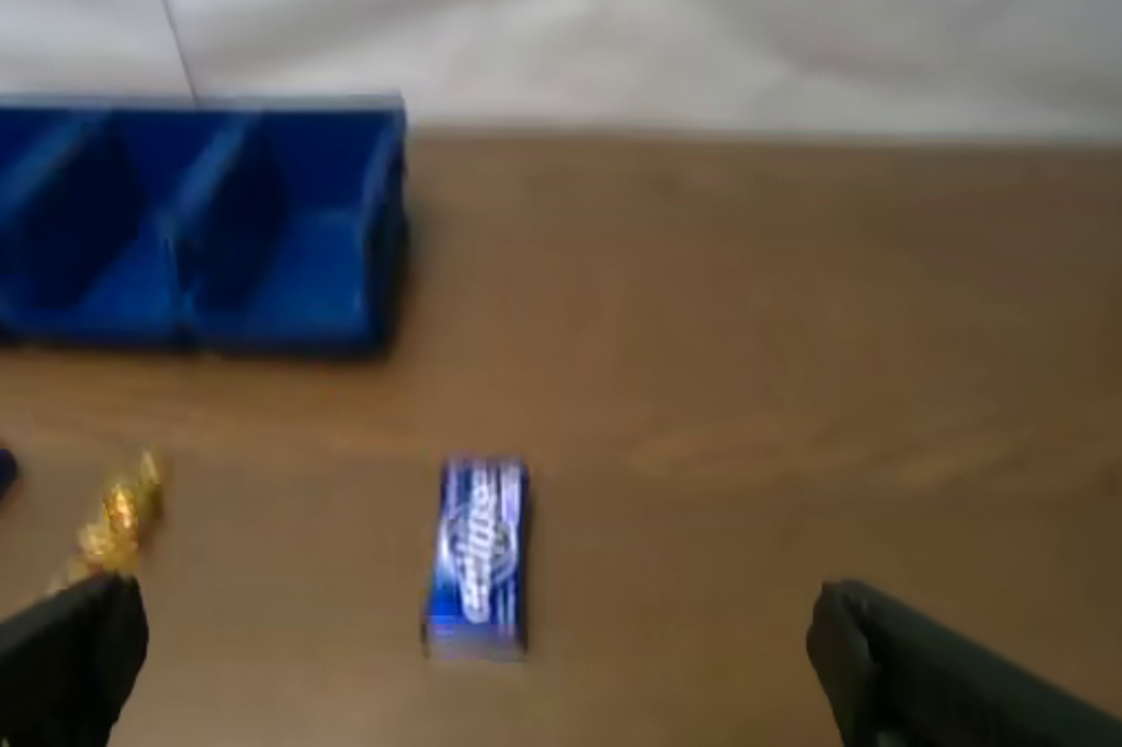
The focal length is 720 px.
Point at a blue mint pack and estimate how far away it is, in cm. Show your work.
Location: (481, 537)
Endpoints: (438, 558), (523, 560)
Apparent size = √((523 - 438)² + (560 - 558)²) = 85 px
Actual size ≈ 3.2 cm
Distance = focal length · actual size / apparent size = 720 · 3.2 / 85 = 27.1 cm
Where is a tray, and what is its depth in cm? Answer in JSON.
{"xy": [174, 224], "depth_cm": 35.0}
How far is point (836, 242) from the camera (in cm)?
46.9
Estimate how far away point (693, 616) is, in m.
0.28
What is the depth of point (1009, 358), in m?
0.39
